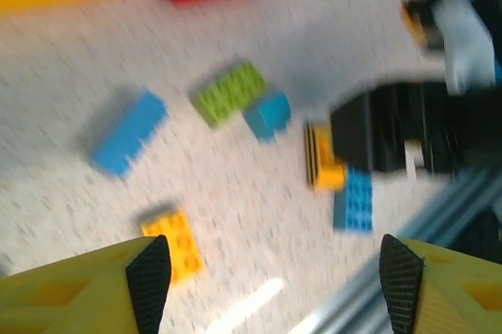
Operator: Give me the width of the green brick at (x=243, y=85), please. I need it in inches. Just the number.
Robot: 1.3
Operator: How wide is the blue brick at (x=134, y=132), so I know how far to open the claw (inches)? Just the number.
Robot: 0.9
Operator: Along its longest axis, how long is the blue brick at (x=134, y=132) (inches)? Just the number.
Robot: 2.5
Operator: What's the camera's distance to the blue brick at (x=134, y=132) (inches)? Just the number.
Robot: 10.1
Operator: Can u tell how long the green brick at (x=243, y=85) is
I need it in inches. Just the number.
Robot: 2.6
